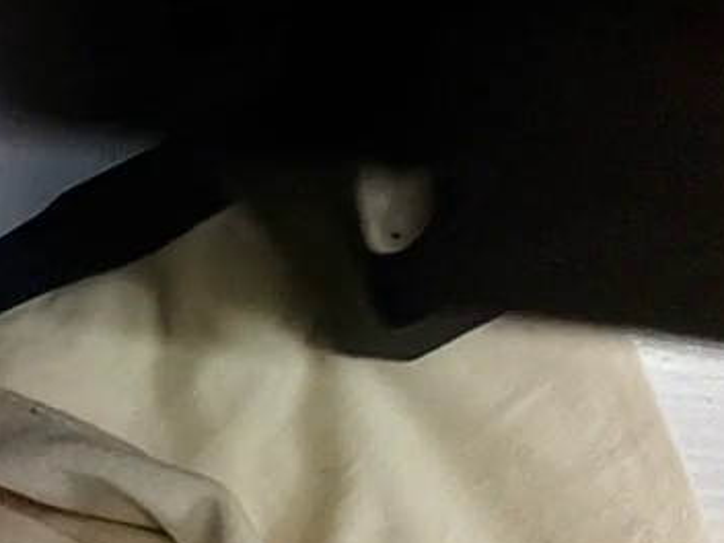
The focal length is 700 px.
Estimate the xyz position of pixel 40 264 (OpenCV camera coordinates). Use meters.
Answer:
(-0.059, -0.001, 0.119)

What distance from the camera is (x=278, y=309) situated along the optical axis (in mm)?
120

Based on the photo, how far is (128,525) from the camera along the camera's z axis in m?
0.109

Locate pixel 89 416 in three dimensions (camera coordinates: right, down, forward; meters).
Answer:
(-0.047, 0.026, 0.115)

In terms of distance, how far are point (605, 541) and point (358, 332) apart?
6.4 cm

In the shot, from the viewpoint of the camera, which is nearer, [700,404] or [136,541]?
[136,541]

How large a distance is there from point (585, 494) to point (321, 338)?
2.30 inches

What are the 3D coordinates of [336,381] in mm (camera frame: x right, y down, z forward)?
(-4, 19, 118)

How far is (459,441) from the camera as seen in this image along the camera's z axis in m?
0.121

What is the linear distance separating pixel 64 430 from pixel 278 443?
1.47 inches

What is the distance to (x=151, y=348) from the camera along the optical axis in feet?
0.390

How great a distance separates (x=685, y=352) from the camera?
0.446 ft

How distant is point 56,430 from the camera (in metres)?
0.110

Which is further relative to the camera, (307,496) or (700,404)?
(700,404)

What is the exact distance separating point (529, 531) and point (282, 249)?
69 millimetres

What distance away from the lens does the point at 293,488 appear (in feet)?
0.381

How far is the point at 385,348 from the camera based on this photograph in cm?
11.8

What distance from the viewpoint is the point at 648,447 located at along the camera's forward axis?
0.128m
